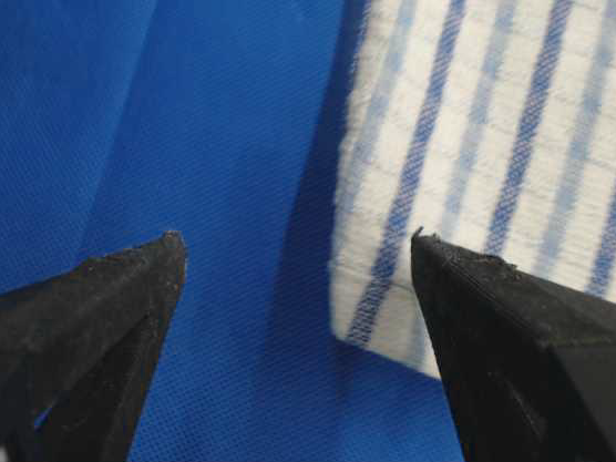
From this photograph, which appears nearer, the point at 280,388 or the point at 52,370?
the point at 52,370

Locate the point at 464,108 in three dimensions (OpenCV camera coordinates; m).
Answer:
(0.038, -0.030, 0.173)

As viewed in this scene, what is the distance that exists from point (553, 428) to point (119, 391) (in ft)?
0.256

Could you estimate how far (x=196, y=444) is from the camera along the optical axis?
0.168 m

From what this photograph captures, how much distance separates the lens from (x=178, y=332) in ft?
0.567

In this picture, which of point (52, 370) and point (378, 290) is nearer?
point (52, 370)

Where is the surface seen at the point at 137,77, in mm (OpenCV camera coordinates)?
(-44, -40, 180)

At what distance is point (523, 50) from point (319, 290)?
77mm

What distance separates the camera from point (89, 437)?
125 mm

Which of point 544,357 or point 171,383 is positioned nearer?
point 544,357

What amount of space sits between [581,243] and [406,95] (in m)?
0.054

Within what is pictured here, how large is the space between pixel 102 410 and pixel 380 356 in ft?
0.222

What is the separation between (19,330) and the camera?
99 mm

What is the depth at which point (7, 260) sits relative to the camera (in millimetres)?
175

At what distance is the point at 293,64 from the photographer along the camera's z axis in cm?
17.9

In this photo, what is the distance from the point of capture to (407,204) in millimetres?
171

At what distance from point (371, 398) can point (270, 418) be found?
24 mm

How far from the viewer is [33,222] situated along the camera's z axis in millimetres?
176

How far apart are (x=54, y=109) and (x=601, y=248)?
0.454 ft

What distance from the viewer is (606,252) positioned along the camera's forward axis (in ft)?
0.537

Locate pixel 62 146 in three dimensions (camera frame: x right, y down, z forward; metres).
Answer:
(-0.063, -0.022, 0.179)
